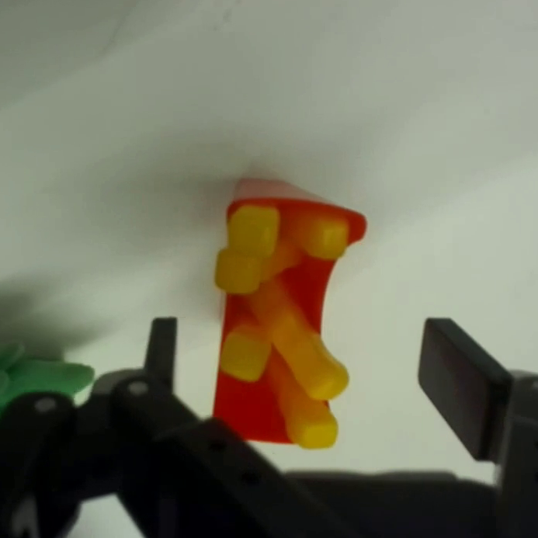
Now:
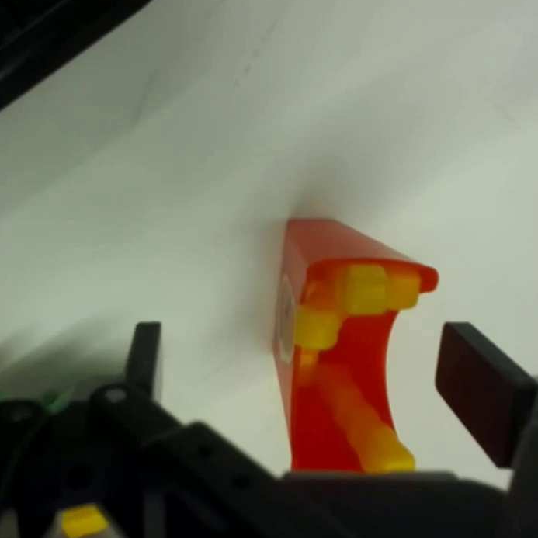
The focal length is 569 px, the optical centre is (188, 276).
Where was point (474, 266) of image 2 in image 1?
[424, 257]
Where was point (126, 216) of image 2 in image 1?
[79, 155]
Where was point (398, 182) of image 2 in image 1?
[358, 158]
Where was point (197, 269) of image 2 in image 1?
[146, 221]
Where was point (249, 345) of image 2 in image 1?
[192, 310]
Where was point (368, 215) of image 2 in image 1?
[324, 183]
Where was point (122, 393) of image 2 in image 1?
on the gripper
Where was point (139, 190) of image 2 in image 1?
[95, 129]
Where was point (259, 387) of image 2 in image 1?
[196, 355]
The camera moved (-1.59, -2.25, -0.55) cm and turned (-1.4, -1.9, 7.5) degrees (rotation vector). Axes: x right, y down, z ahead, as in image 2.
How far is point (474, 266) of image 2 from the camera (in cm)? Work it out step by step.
In image 1: (424, 257)
Lens distortion: small
Corrected for the turn = (424, 257) rotated by (1.4, 1.9, -7.5) degrees = (441, 210)
Disparity in y = 210 - 266 = -56 px
Pixels from centre = 210 - 276 = -66 px
Depth = (focal length * move down - pixels from centre * move ahead) / disparity = (569 * (-2.25) - (-66) * (-0.55)) / (-56) = (-1280.25 - 36.3) / (-56) = -1316.55 / (-56) = 23.5 cm
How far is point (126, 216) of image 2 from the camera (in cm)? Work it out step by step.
In image 1: (79, 155)
Lens distortion: small
Corrected for the turn = (79, 155) rotated by (1.4, 1.9, -7.5) degrees = (82, 155)
Disparity in y = 155 - 216 = -61 px
Pixels from centre = 155 - 276 = -121 px
Depth = (focal length * move down - pixels from centre * move ahead) / disparity = (569 * (-2.25) - (-121) * (-0.55)) / (-61) = (-1280.25 - 66.55) / (-61) = -1346.8 / (-61) = 22.1 cm
